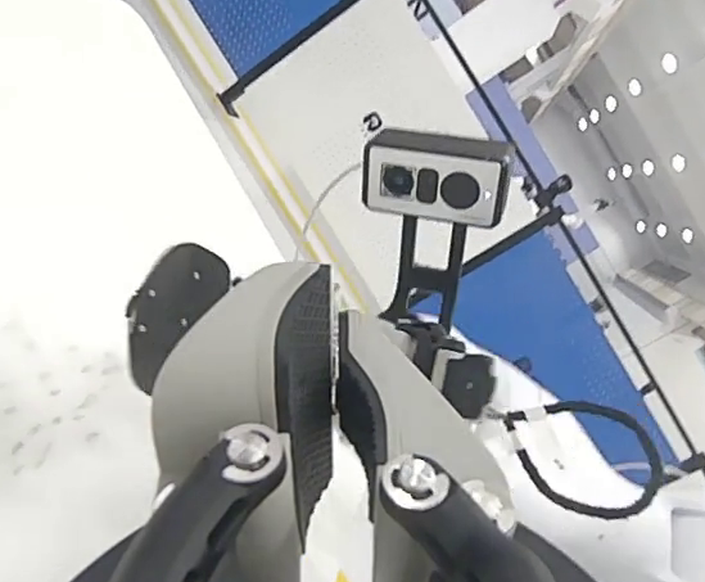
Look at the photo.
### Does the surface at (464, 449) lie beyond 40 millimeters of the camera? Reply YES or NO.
YES

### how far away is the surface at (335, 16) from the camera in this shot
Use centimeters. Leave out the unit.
293.4

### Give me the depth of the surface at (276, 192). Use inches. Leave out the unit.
123.3

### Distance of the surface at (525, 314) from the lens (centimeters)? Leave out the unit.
307.0

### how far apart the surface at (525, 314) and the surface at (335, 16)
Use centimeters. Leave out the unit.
169.8

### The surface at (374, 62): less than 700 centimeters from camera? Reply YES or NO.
YES

